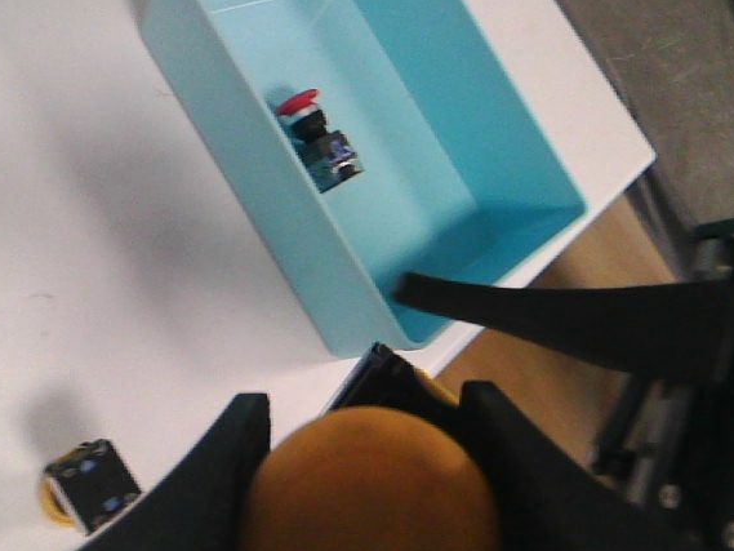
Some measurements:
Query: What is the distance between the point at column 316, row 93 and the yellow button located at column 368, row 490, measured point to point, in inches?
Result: Around 18.9 inches, point to point.
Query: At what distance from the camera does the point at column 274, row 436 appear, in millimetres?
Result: That's 479 millimetres.
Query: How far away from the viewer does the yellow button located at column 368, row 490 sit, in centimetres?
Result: Around 8.5 centimetres.
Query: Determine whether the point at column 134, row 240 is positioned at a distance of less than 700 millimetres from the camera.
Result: Yes
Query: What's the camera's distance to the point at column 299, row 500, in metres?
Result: Roughly 0.086 metres from the viewpoint.
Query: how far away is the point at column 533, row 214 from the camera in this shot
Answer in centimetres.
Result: Estimated at 60.1 centimetres.
